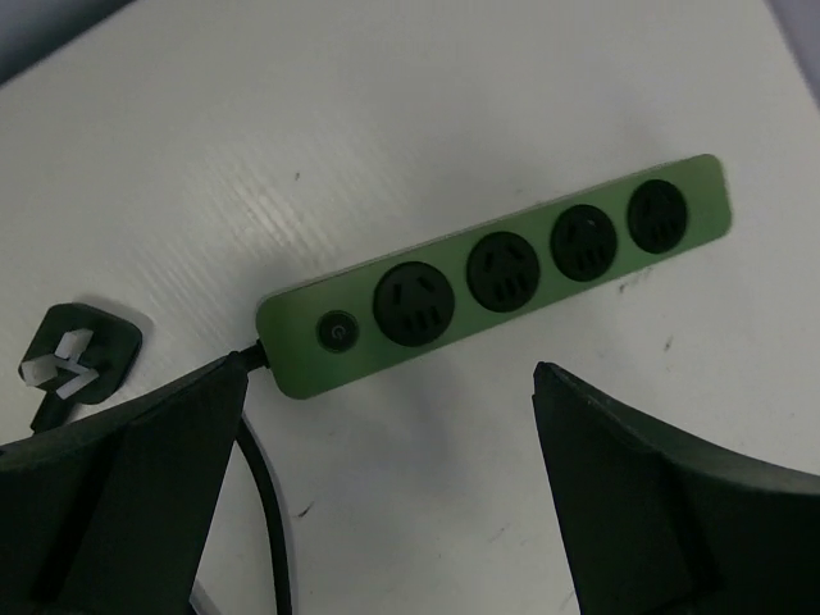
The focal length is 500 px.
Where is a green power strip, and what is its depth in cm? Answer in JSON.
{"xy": [323, 338], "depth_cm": 21.3}
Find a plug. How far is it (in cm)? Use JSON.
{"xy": [81, 355], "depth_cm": 20.2}
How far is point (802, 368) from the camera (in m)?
0.326
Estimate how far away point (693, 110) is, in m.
0.294
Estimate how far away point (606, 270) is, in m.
0.248
